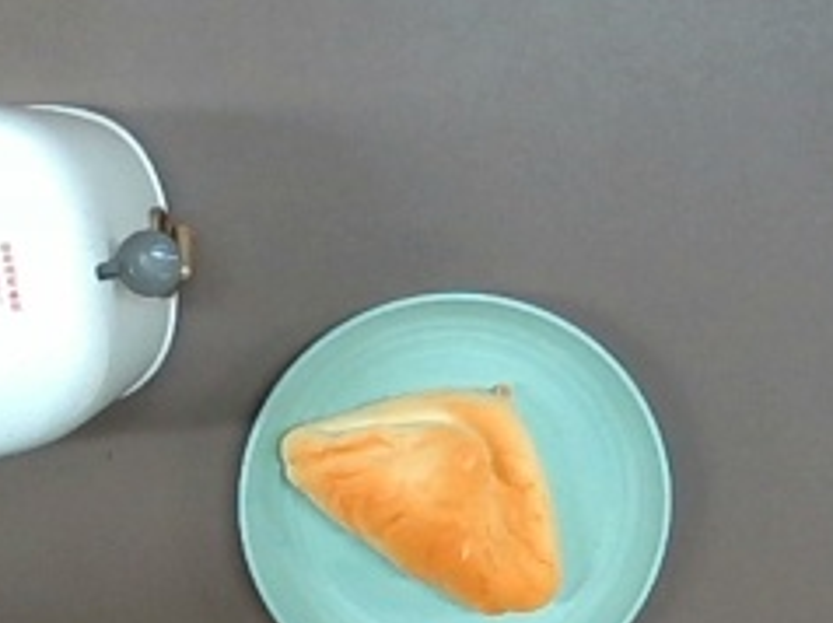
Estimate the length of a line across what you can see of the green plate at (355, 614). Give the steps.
Physical span ≈ 20.0 cm
Opposite edges: (239, 502), (670, 502)
Span in pixels = 670 - 239 = 431 px
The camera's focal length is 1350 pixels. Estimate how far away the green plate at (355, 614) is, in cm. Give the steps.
Distance from the camera = focal length · physical span / span in pixels = 1350 · 20.0 / 431 = 62.6 cm
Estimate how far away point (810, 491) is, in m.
0.643
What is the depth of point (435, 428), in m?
0.602
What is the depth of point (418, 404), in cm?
61.6
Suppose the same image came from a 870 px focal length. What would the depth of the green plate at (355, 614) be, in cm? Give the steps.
Distance from the camera = focal length · physical span / span in pixels = 870 · 20.0 / 431 = 40.4 cm
